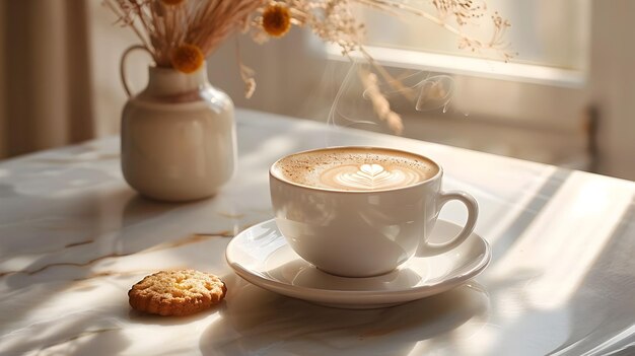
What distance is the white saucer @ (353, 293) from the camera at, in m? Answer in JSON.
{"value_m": 0.761}
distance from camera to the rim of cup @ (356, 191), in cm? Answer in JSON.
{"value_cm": 78.1}
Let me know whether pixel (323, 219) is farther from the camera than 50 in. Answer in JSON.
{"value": false}
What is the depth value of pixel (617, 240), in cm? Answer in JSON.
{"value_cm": 88.9}
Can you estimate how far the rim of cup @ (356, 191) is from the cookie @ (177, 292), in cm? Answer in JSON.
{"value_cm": 11.6}
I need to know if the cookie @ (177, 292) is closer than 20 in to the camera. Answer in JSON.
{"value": false}
